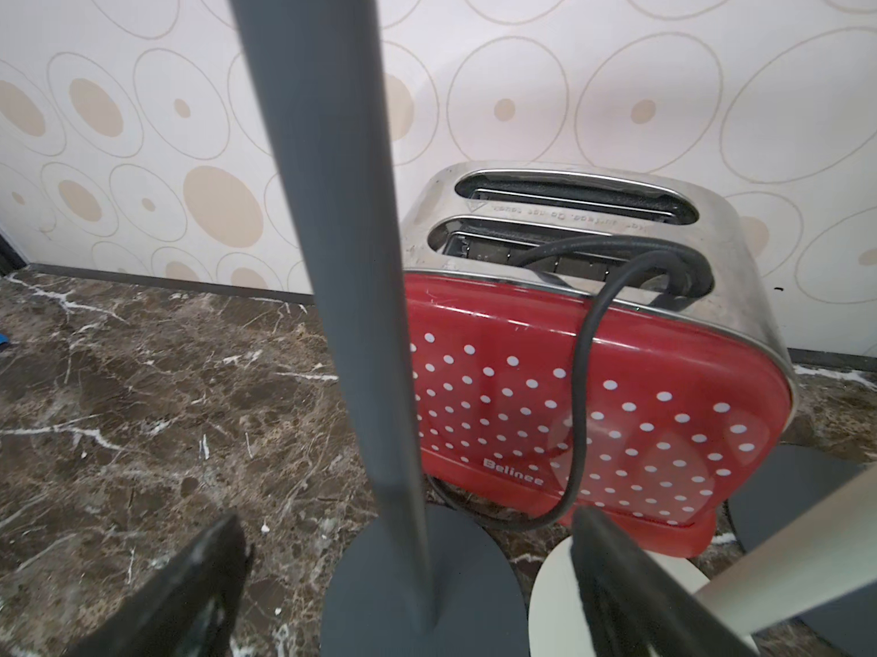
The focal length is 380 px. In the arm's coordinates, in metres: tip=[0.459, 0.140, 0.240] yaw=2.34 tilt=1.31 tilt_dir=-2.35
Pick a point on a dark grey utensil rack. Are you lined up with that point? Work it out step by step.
Dark grey utensil rack: at (336, 237)
Going straight down, the gripper lands: below the image
Error right in the image ≈ -0.007 m
Error up in the image ≈ 0.017 m
Image right, in the arm's axes = (cos(yaw), sin(yaw)) = (cos(2.34), sin(2.34)) = (-0.696, 0.718)
Image up, in the arm's axes = (-sin(yaw), cos(yaw)) = (-0.718, -0.696)
Move = error right × image right + error up × image up = -0.007 × (-0.696, 0.718) + 0.017 × (-0.718, -0.696) = (-0.007, -0.017) m
New position = tip + move = (0.459, 0.140) + (-0.007, -0.017) = (0.452, 0.123) m
Length of the move = √((-0.007)² + (-0.017)²) = 0.018 m
Lined up (within 0.02 m)? 0.018 < 0.02, so yes
